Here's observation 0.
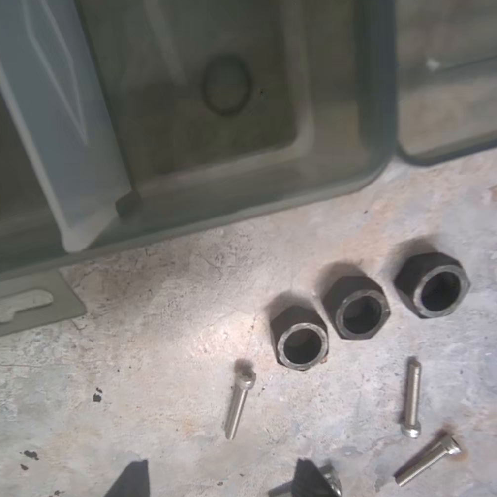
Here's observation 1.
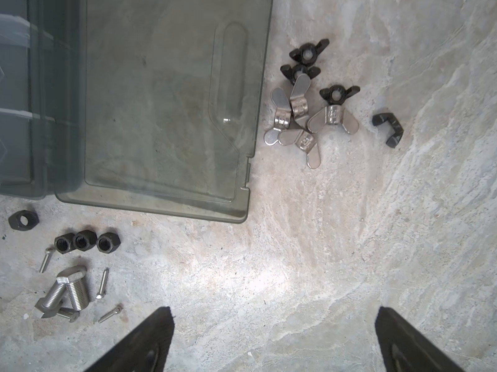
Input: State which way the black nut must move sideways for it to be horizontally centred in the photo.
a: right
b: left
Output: a
